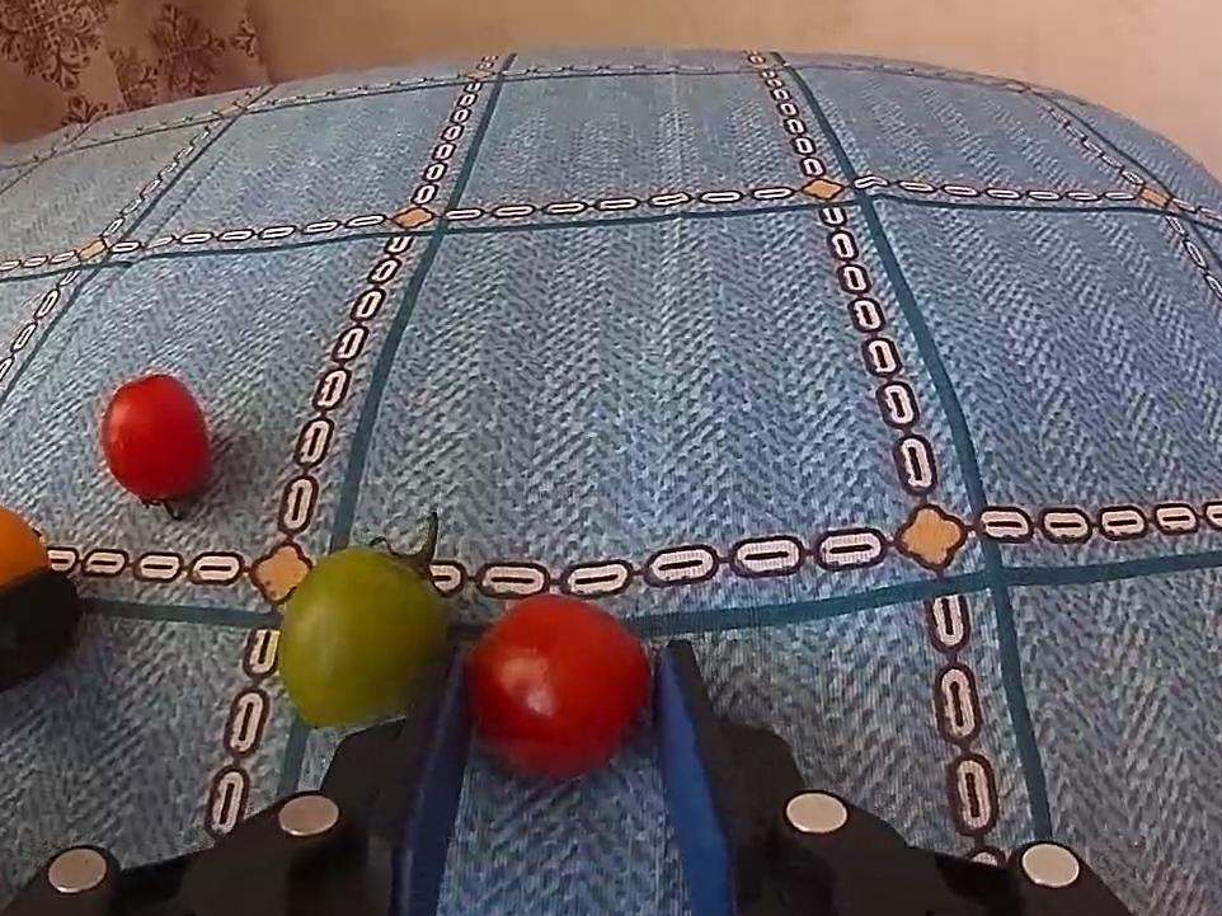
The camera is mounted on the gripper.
Pick the item nearer the photo's left edge: the green tomato seen at (361, 651) or the red tomato seen at (557, 689)?

the green tomato

Is a small leftward camera yaw a good way to centre the green tomato seen at (361, 651)?

yes

